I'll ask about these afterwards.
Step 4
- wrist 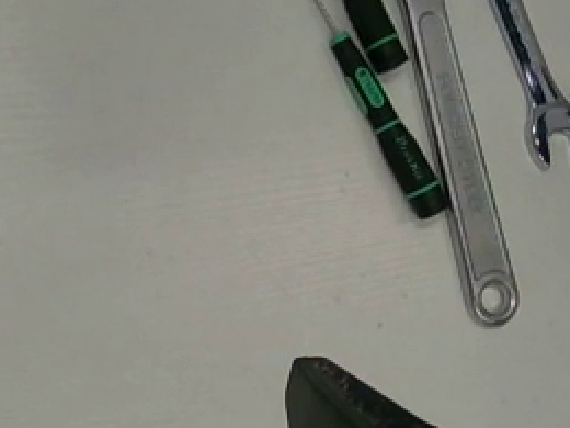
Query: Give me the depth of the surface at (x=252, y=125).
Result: 41.3 cm
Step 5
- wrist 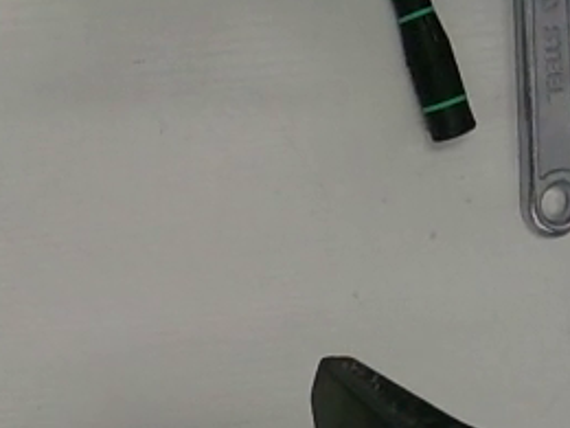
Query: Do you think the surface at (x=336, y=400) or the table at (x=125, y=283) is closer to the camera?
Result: the surface at (x=336, y=400)
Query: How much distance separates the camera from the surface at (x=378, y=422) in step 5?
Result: 11.8 cm
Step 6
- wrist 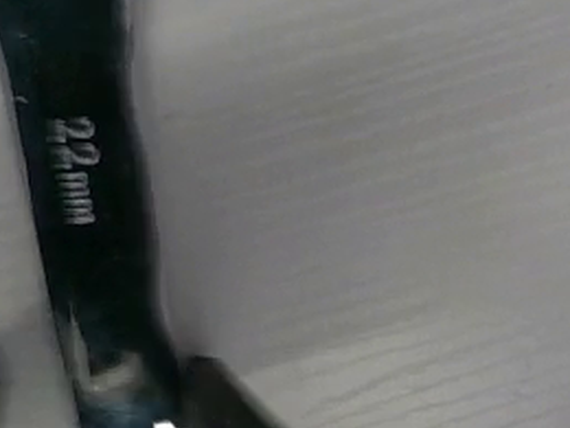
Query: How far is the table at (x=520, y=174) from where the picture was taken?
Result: 14.0 cm
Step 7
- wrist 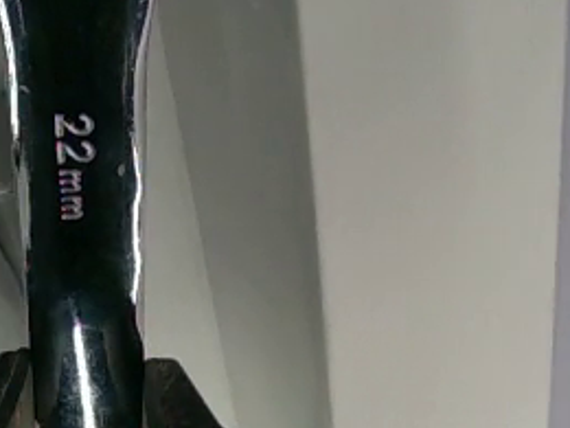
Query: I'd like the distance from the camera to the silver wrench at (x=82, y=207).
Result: 11.5 cm
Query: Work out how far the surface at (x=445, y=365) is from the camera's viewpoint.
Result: 27.6 cm
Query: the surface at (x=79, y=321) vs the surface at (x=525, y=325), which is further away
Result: the surface at (x=525, y=325)
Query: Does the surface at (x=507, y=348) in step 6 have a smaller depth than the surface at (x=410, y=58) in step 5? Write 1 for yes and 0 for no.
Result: 1
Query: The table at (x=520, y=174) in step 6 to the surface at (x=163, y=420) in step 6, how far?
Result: 7.0 cm
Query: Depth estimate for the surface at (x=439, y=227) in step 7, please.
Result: 24.1 cm
